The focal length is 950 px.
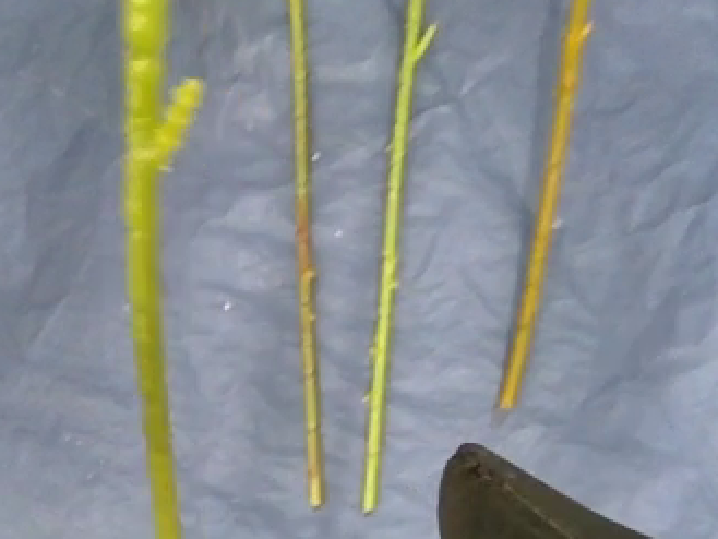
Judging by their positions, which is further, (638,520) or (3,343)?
(3,343)

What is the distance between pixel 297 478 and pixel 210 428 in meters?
0.041

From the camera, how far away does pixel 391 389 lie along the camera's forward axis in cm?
37.4

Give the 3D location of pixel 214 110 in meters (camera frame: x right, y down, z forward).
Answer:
(-0.061, -0.066, 0.393)

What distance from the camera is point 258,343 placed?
0.380 m

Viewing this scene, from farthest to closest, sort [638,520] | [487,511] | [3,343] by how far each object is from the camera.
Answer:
[3,343]
[638,520]
[487,511]

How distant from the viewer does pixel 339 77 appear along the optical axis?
39.1 centimetres

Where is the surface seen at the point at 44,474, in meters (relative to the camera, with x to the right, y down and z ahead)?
(-0.132, 0.086, 0.378)

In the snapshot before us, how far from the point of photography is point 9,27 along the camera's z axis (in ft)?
1.328

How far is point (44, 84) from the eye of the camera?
0.400m

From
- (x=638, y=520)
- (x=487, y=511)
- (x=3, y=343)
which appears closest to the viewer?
(x=487, y=511)

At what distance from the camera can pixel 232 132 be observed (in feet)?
1.284

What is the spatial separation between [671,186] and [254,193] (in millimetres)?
157

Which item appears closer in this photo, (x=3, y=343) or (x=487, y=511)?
(x=487, y=511)

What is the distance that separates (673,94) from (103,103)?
0.224 m

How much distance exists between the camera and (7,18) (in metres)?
0.405

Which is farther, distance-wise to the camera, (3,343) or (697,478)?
(3,343)

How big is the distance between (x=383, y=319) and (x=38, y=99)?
0.578ft

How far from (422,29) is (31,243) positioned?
183 mm

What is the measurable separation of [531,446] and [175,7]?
22.8 centimetres

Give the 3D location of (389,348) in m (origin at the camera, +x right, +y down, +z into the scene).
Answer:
(0.011, 0.031, 0.376)

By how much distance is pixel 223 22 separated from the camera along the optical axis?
0.395 metres

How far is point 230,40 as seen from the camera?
39.5 cm
